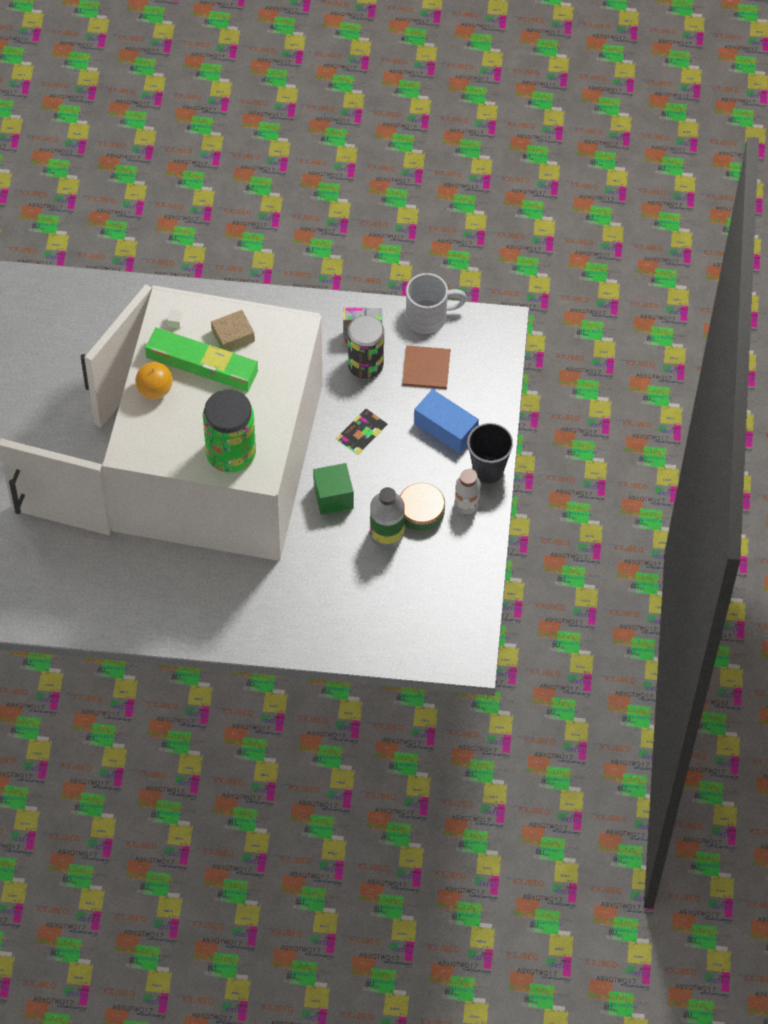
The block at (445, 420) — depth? 16.9 ft
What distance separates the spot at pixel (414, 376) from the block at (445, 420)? 0.5 ft
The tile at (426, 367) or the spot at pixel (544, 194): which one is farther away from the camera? the spot at pixel (544, 194)
